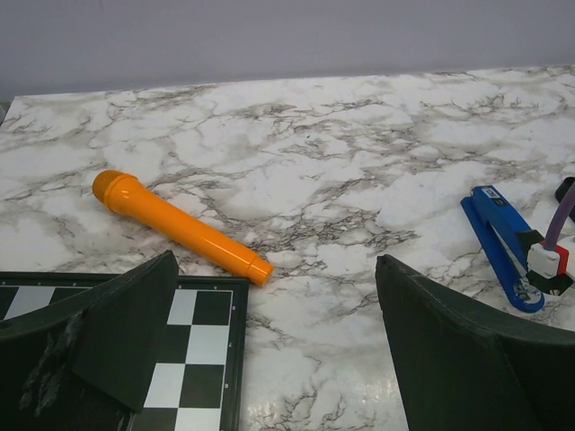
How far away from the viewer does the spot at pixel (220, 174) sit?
469 millimeters
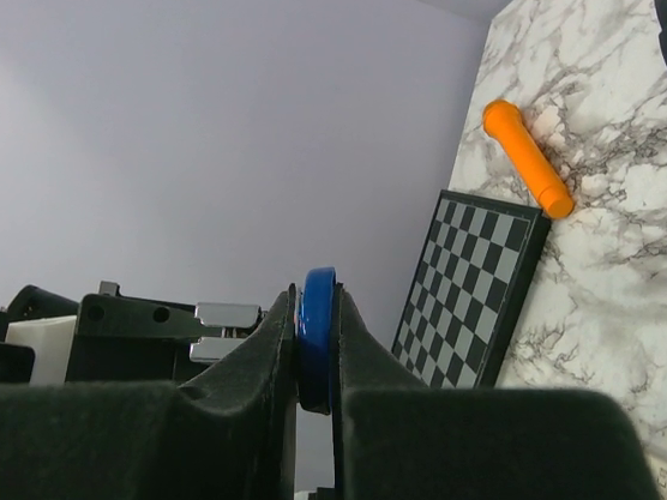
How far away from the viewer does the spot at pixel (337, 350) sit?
114 millimeters
